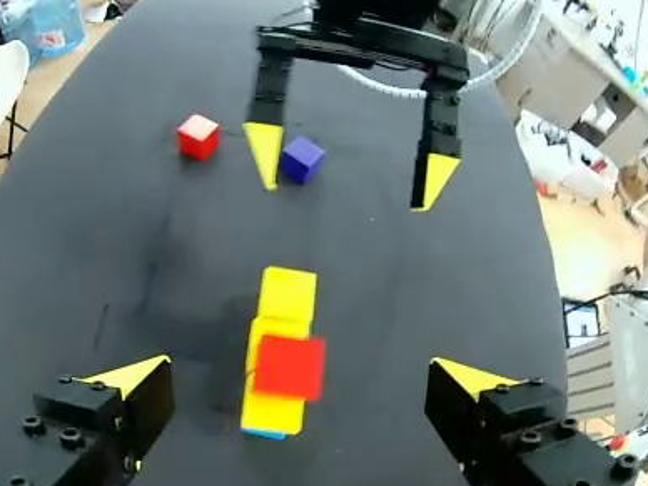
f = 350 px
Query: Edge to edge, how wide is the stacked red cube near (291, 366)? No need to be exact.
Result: Approx. 3 cm.
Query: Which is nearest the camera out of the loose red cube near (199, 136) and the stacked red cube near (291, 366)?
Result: The stacked red cube.
